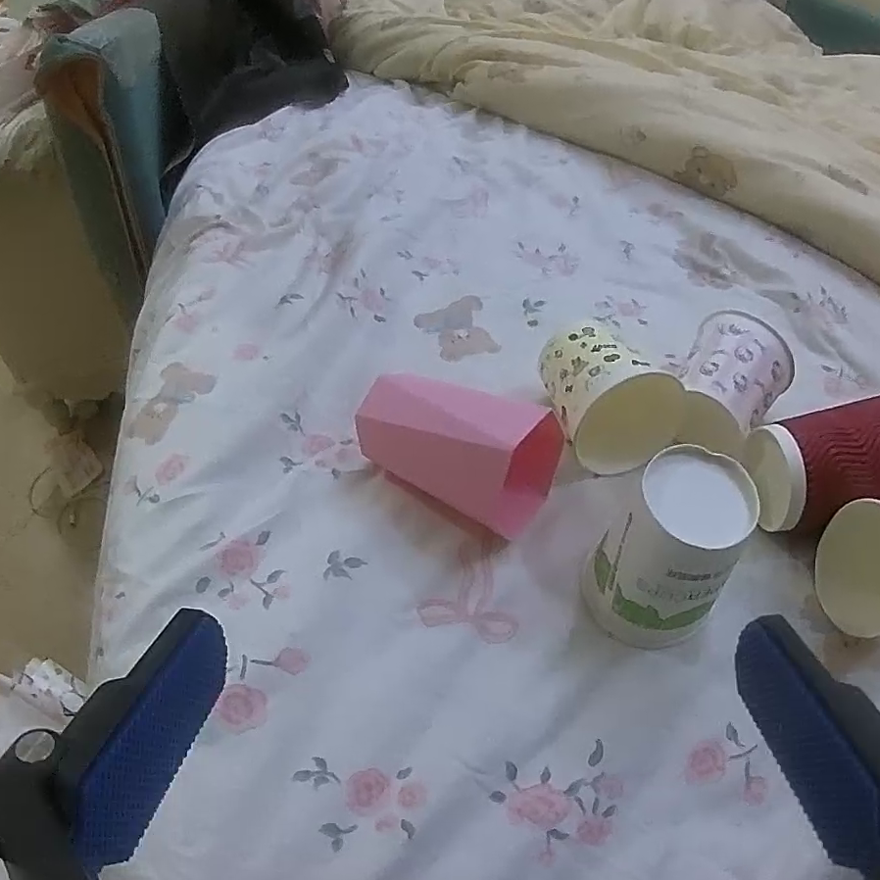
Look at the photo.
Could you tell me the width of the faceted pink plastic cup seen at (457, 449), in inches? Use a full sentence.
For the faceted pink plastic cup seen at (457, 449), the width is 2.3 in.
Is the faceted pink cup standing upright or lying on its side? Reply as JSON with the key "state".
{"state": "lying on its side"}
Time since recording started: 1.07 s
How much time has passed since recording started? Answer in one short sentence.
1.07 s have passed since recording started.
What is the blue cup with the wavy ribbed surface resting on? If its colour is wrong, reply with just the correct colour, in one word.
Red
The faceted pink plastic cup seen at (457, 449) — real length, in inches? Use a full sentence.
The length of the faceted pink plastic cup seen at (457, 449) is about 4.2 in.
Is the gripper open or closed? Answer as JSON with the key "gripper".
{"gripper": "open"}
